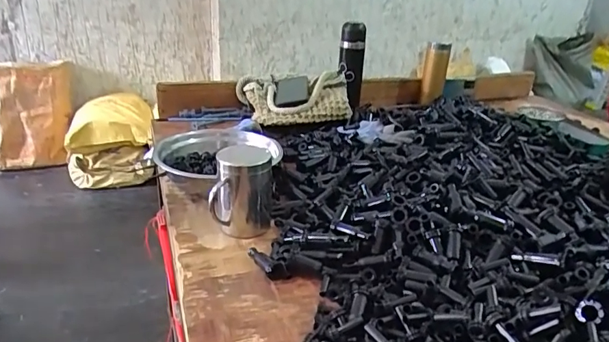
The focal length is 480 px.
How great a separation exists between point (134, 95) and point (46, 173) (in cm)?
58.9

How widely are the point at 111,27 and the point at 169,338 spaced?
174.8 cm

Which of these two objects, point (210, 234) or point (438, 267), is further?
point (210, 234)

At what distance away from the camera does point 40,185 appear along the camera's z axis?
224.6 centimetres

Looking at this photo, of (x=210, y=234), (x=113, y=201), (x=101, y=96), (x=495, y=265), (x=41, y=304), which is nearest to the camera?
(x=495, y=265)

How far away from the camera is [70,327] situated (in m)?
1.52

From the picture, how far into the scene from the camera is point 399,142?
0.93 m

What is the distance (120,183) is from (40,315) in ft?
2.69

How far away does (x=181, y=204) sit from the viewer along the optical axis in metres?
0.78

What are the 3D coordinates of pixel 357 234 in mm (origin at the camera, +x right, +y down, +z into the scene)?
(72, 85, 645)

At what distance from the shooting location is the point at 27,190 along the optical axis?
2.21 metres

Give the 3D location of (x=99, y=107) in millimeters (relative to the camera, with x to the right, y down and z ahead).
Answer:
(-1051, -325, 2447)

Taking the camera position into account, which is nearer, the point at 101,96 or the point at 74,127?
the point at 74,127

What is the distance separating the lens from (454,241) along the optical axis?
22.91 inches

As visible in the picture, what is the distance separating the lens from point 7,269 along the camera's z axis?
1.75 metres

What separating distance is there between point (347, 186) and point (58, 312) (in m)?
1.26

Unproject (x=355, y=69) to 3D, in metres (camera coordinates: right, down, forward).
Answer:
(0.131, -0.261, 1.226)

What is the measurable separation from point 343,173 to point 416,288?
0.34 m

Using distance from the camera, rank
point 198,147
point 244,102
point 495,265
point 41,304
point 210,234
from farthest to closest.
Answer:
point 41,304, point 244,102, point 198,147, point 210,234, point 495,265

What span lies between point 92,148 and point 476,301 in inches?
83.04

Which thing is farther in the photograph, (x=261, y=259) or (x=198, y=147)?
(x=198, y=147)

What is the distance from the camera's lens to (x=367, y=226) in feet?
2.19

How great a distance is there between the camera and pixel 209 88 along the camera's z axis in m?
1.11
